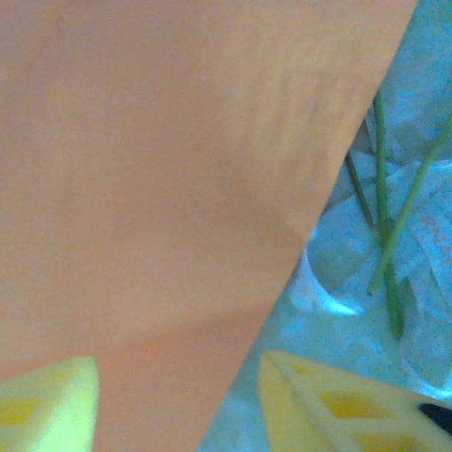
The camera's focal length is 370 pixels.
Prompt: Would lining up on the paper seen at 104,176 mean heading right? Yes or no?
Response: No.

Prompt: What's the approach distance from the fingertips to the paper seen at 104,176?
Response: 21.0 cm or so.

